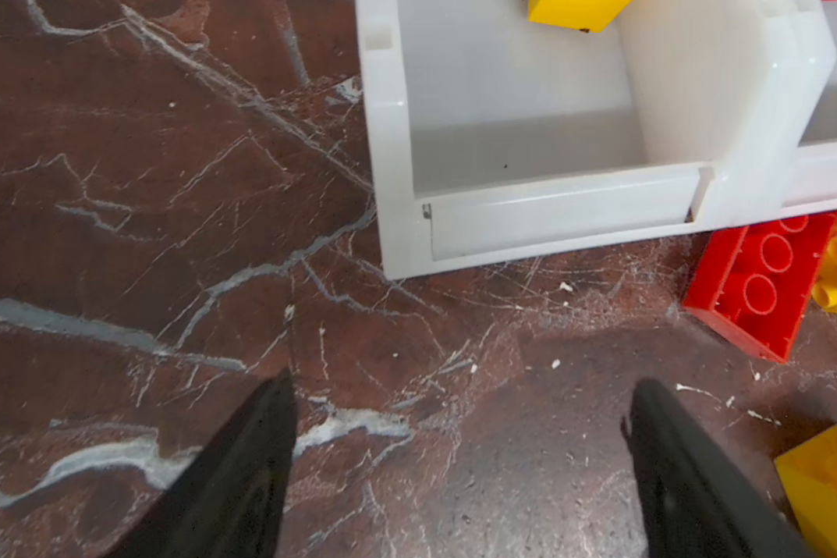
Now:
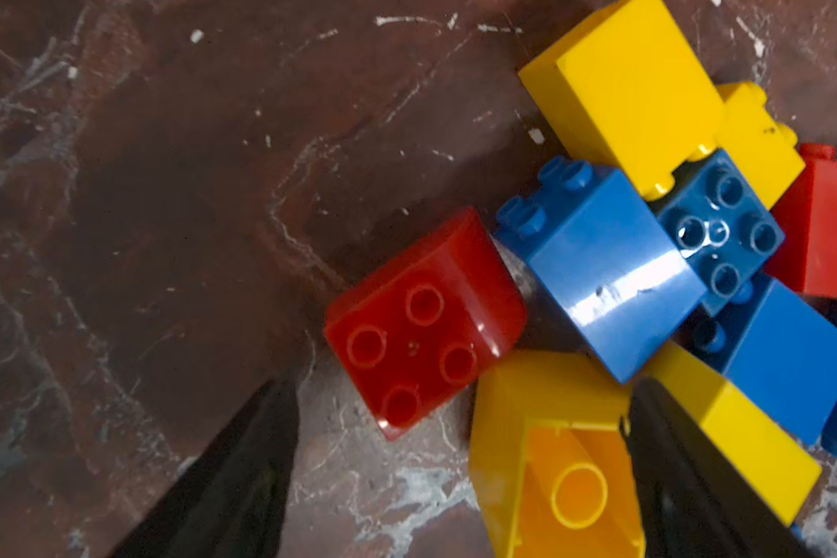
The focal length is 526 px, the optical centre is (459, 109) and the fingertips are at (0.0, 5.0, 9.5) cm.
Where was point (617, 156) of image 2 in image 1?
out of view
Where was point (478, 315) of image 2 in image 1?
out of view
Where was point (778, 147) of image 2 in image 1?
out of view
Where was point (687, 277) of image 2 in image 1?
out of view
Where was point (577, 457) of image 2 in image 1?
out of view
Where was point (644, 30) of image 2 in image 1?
out of view
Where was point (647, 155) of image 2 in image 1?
out of view
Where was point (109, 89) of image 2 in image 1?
[493, 388]
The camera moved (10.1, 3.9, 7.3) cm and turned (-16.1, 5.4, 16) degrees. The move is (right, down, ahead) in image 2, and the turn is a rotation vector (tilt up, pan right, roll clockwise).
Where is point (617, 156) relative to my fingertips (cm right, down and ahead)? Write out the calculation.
Same point in image 1: out of view, so can't triangulate
Estimated depth ≈ 12.8 cm
Right of the camera = (x - centre x) × depth / focal length = (617 - 459) × 12.8 / 526 = 3.8 cm
Down from the camera = (y - centre y) × depth / focal length = (156 - 109) × 12.8 / 526 = 1.1 cm
From the fingertips = (right, down, depth) - fingertips = (3.8, 1.1, 12.8) - (0.0, 5.0, 9.5) = (3.8, -3.9, 3.3) cm
Is that point where the fingertips would close? no
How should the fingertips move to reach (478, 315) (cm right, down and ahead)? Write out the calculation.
Same point in image 1: out of view, so can't triangulate
Estimated depth ≈ 13.1 cm
Right of the camera ≈ 0.5 cm
Down from the camera ≈ 4.8 cm
From the fingertips = (right, down, depth) - fingertips = (0.5, 4.8, 13.1) - (0.0, 5.0, 9.5) = (0.5, -0.2, 3.6) cm
Is that point where the fingertips would close? no
